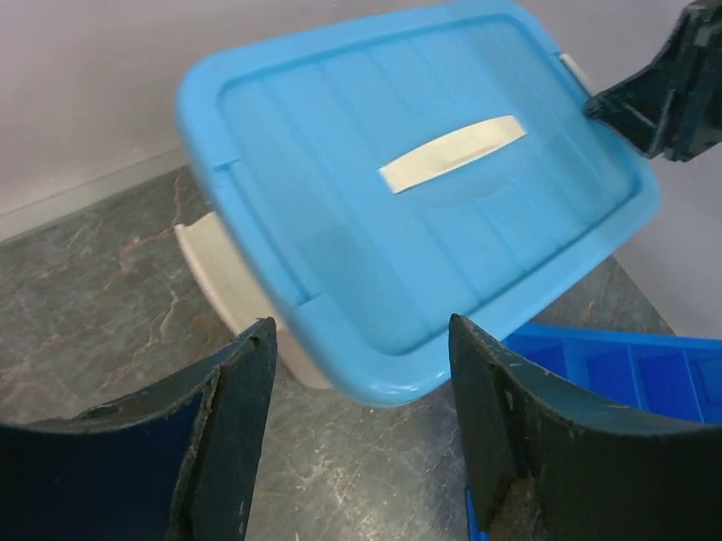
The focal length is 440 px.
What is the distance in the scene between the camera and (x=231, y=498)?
99 mm

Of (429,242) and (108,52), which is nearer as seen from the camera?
(429,242)

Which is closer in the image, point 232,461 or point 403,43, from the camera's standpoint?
point 232,461

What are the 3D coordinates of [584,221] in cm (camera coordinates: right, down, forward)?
(16.0, -3.7, 32.5)

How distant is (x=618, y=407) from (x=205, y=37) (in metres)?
0.397

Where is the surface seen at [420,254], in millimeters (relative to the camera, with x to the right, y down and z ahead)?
(31, -11, 263)

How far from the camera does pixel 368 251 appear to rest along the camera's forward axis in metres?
0.253

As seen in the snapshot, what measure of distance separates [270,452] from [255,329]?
27.4 centimetres

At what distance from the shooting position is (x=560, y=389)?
0.087m

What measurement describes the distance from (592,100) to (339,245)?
26.1 cm

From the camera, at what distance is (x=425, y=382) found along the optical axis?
23.1 cm

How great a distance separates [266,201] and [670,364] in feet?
1.598

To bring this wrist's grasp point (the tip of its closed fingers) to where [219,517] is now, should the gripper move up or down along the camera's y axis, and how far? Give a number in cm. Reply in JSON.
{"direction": "down", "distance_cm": 3.2}

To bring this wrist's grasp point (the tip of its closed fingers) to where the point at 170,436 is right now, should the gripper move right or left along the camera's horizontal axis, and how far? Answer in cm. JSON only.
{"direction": "left", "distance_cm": 2.9}

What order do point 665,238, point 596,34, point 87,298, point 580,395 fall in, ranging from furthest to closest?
point 665,238 > point 596,34 > point 87,298 > point 580,395

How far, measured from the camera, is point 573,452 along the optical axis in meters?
0.061

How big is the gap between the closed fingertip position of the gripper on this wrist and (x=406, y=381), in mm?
89

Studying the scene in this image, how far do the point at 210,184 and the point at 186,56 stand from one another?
7.74 inches

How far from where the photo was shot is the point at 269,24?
392 mm

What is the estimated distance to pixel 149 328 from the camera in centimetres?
36.9

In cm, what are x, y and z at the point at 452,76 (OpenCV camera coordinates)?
(6.4, -14.8, 33.2)

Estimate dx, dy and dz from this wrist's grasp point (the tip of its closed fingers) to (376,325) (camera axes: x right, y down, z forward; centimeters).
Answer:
(0.7, 0.9, 8.7)

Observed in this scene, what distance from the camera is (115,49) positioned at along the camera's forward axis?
0.315 metres

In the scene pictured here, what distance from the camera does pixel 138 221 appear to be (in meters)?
0.398

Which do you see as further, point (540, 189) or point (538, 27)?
point (538, 27)

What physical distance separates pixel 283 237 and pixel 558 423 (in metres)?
0.190

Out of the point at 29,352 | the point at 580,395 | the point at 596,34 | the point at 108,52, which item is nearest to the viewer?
the point at 580,395
